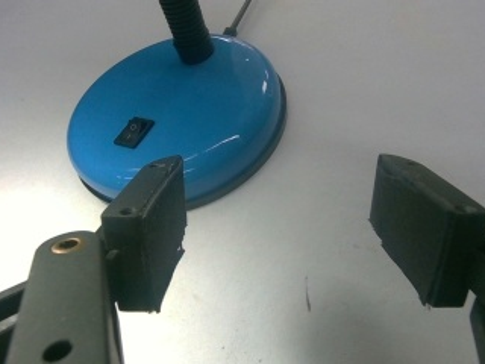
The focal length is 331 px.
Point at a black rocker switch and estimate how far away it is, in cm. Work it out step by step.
Position in the image: (135, 131)
Endpoints: (122, 146), (144, 119)
Span in the image = sqrt((144 - 122)^2 + (146 - 119)^2) = 35 px
Real span: about 2.0 cm
Distance from the camera = focal length * real span / span in the image = 331 * 2.0 / 35 = 18.9 cm
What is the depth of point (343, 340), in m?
0.130
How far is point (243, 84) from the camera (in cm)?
19.4
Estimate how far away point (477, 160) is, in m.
0.165
